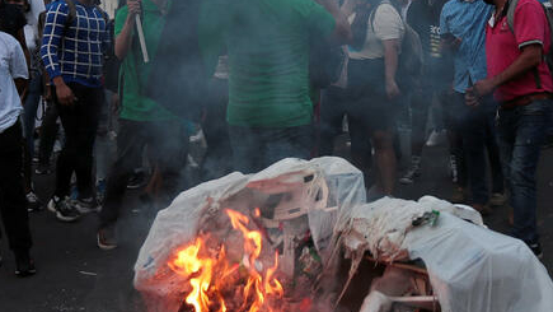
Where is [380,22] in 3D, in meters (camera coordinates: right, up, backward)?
(0.93, 1.20, -7.64)

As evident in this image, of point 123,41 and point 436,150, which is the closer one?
point 123,41

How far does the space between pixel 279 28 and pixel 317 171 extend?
2.15 metres

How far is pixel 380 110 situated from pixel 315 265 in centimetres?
448

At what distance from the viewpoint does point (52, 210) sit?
8.17 m

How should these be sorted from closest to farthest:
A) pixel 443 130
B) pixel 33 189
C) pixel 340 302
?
pixel 340 302, pixel 33 189, pixel 443 130

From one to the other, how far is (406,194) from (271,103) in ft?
9.65

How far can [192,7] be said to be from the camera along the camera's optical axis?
562 centimetres

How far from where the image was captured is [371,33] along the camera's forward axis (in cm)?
770

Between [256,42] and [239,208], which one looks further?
[256,42]

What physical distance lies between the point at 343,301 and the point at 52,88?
5.16 m

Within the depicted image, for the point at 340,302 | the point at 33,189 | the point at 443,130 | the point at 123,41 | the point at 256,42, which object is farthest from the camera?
the point at 443,130

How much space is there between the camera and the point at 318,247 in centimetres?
319

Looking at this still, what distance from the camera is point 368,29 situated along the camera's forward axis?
304 inches

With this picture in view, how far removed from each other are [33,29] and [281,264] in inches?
309

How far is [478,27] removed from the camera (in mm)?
6793

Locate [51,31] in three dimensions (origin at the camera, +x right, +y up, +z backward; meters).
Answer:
(-1.78, 1.01, -7.17)

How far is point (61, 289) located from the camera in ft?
19.6

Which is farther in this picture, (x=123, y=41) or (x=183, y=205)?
(x=123, y=41)

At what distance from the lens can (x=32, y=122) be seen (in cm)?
923

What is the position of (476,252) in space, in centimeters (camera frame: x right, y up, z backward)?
(61, -30, -259)

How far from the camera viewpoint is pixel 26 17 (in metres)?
9.11

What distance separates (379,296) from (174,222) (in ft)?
2.97
